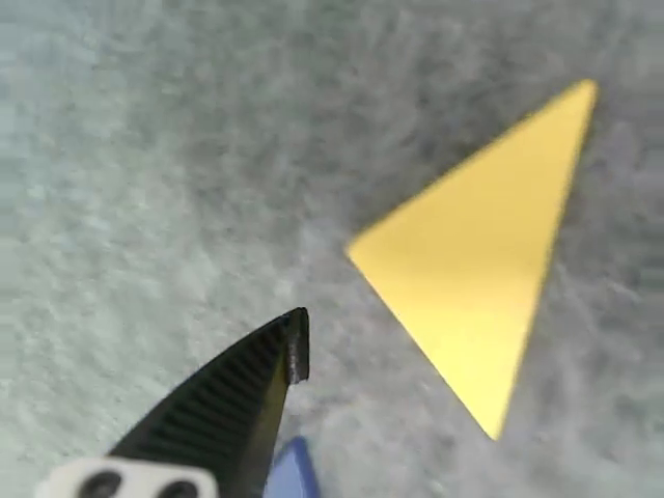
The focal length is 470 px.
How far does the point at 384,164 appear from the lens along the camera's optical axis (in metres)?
0.130

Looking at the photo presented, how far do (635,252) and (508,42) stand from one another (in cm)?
6.0

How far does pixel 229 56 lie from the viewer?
0.136 m

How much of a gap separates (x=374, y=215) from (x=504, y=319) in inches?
1.85

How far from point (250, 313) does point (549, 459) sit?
0.348 feet

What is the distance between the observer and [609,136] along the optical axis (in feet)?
0.361

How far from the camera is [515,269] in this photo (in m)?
0.127

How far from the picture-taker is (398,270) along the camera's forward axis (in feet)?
0.452

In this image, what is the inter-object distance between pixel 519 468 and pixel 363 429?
0.169ft

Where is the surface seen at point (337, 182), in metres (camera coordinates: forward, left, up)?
(0.136, -0.003, 0.018)

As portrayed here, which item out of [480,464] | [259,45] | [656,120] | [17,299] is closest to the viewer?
[656,120]

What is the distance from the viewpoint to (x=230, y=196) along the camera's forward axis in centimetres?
15.1

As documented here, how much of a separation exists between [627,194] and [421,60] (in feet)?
0.194

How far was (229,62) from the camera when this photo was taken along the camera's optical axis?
13.7 cm

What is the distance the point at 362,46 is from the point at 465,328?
3.30 inches

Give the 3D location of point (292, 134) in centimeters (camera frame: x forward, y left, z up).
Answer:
(13.8, 1.0, 3.2)

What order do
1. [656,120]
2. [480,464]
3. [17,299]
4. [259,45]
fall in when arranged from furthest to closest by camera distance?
[17,299], [480,464], [259,45], [656,120]

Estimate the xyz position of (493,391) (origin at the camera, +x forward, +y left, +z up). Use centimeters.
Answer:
(14.4, -5.1, -4.5)

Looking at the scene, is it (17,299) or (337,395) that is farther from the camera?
(17,299)

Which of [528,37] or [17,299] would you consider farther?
[17,299]

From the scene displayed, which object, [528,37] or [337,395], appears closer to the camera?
[528,37]

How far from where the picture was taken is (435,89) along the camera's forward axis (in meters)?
0.121

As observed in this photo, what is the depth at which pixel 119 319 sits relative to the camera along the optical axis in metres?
0.187
